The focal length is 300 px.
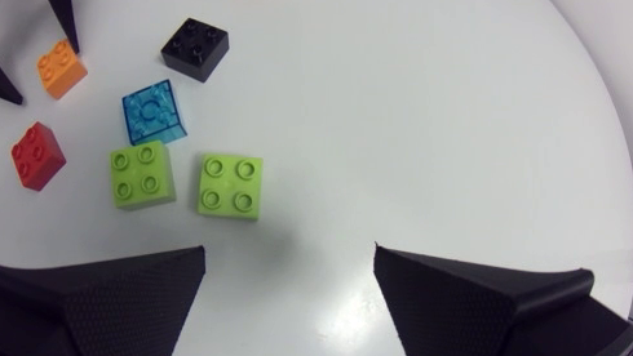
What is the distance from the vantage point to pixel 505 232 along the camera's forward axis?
0.647 ft

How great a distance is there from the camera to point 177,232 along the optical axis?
14.9cm

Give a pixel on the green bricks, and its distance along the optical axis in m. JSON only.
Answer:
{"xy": [230, 183], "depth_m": 0.141}

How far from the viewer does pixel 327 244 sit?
16.6 centimetres

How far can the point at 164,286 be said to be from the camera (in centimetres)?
7.2

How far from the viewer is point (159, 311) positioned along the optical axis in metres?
0.069

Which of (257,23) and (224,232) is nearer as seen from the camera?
(224,232)

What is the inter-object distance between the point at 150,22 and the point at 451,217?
0.258 meters

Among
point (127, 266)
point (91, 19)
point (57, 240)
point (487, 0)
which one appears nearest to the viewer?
point (127, 266)

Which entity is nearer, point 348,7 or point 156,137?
point 156,137

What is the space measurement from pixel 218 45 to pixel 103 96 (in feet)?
0.283

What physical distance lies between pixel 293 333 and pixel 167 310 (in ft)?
0.321

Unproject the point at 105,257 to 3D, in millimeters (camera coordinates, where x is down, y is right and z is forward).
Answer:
(47, -123, 136)

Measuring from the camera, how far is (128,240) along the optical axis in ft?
0.464

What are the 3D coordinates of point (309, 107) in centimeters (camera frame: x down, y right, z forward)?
(-4.4, -0.4, 18.1)

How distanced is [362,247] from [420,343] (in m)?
0.093

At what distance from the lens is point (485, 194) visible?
19.9 cm

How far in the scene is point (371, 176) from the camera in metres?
0.180
